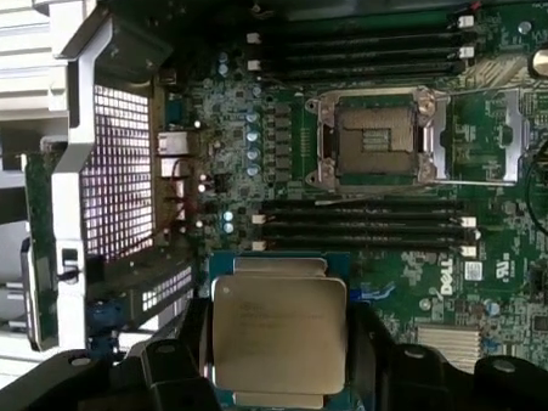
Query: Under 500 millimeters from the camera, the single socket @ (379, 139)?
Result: yes
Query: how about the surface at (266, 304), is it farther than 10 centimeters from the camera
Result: yes
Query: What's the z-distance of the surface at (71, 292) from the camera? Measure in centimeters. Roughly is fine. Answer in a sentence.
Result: The surface at (71, 292) appears at a camera distance of 25 centimeters.
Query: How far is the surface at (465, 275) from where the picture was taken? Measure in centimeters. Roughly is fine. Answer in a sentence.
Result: Along the camera's viewing axis, the surface at (465, 275) is 36 centimeters out.
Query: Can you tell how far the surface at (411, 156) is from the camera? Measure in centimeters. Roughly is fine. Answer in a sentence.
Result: Seen from the camera, the surface at (411, 156) lies at a depth of 35 centimeters.
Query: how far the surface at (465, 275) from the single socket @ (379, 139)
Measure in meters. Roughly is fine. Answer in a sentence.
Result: The 3D distance between the surface at (465, 275) and the single socket @ (379, 139) comes to 0.12 meters.
